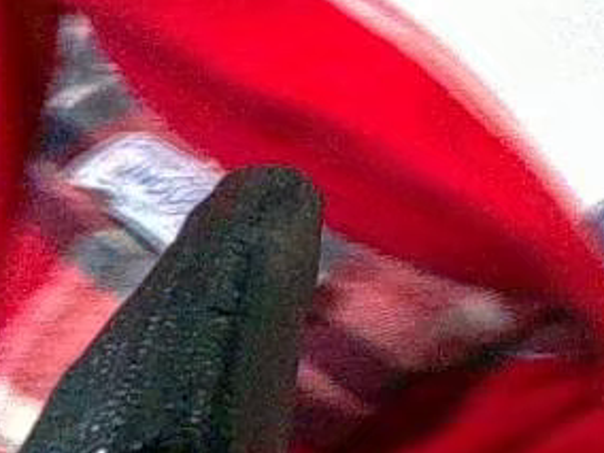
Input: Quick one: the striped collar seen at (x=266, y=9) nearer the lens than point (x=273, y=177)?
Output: no
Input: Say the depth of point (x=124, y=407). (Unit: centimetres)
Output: Its depth is about 6.5 cm.
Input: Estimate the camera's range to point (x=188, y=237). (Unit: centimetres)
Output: Estimated at 8.4 cm.
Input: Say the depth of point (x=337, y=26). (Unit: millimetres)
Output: Looks like 168 mm.
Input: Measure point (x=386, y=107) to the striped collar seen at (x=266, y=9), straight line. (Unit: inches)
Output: Just about 1.2 in.
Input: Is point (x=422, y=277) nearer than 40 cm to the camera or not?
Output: yes
